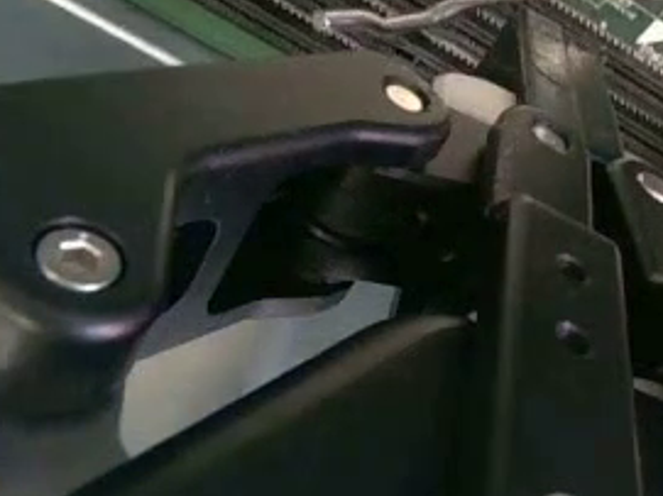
How much further from the lens than point [245, 221] is point [214, 40] (mm)? Leave out the unit.
Answer: 92
Now determine: point [451, 116] or point [174, 299], which is farther from the camera?
Answer: point [451, 116]
How much distance separates the camera from point [324, 216] (mm)? Leave out the unit.
Answer: 108
What's the depth of point [387, 250] in this frame (mm)? Leave out the unit.
Answer: 113
Compute the depth of point [419, 245] in camera coordinates. [mm] Leave out the unit.
Answer: 114
Could you tell me how far apart point [387, 250] and point [174, 299] really are (mm)? Leave out the unit.
Answer: 27
